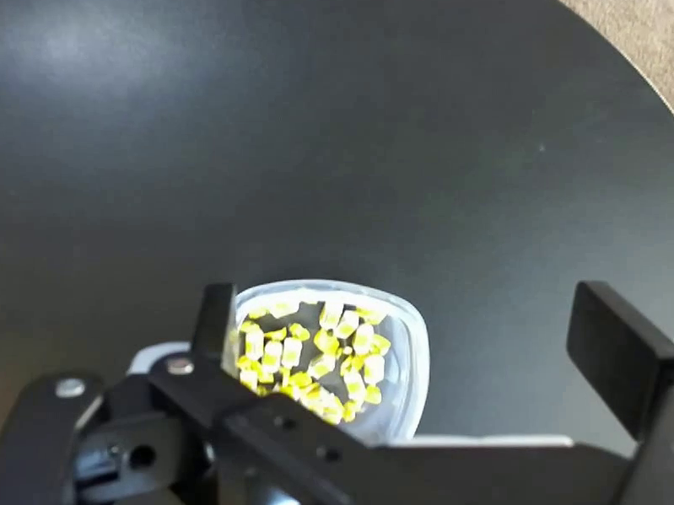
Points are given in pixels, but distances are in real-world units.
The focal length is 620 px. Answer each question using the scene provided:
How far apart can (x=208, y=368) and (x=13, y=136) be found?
433 mm

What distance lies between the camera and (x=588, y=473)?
93 millimetres

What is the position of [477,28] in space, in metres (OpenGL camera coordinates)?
(0.104, 0.169, -0.474)

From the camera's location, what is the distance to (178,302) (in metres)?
0.53

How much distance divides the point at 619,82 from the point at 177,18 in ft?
1.12

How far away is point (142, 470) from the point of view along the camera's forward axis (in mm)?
113

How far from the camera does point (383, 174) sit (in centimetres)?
50.7

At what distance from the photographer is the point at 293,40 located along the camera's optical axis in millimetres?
464

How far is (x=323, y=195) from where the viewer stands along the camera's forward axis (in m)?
0.51

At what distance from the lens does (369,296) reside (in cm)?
49.1

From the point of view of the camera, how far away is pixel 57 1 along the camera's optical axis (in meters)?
0.44

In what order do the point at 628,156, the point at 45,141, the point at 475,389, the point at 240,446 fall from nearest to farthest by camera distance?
the point at 240,446
the point at 45,141
the point at 628,156
the point at 475,389

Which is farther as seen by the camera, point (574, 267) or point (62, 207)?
point (574, 267)

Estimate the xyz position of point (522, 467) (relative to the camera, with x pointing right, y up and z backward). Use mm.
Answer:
(27, -32, -94)

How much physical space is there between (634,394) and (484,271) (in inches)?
16.26

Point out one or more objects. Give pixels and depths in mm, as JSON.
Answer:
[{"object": "container", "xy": [418, 351], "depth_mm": 505}]

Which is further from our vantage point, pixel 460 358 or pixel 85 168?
pixel 460 358

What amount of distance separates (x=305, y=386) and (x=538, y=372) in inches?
8.50
